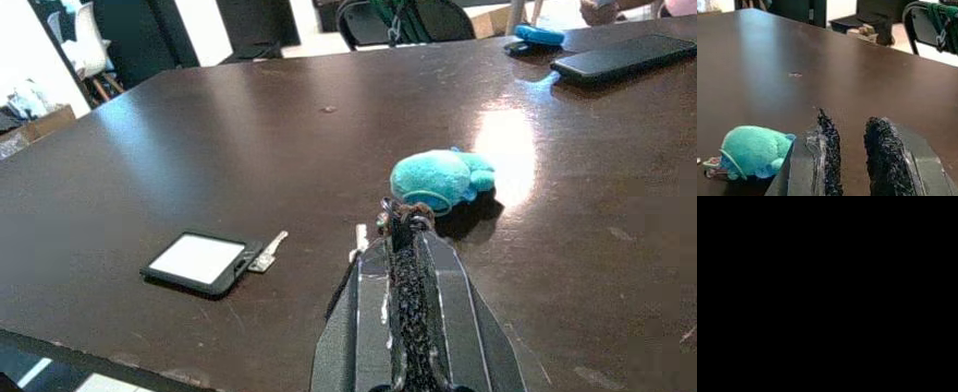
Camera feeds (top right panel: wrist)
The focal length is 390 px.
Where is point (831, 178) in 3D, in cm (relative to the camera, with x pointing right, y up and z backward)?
(0.1, -1.7, -8.3)

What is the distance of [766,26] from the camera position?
1.001m

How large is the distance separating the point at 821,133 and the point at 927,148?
2.5 cm

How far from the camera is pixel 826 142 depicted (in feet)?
0.304

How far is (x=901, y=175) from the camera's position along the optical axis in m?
0.083

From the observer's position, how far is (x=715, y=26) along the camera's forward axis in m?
0.994

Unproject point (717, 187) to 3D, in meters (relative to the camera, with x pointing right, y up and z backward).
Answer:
(-0.107, -0.086, -0.380)

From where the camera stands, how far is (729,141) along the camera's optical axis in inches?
15.14

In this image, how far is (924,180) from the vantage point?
0.269 feet

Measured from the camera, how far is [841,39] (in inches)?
35.38

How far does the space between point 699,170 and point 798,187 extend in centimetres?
35.6

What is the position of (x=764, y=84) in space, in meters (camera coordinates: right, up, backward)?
(-0.103, 0.022, -0.631)

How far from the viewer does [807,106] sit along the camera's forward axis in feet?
1.829

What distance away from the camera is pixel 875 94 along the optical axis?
0.602 metres
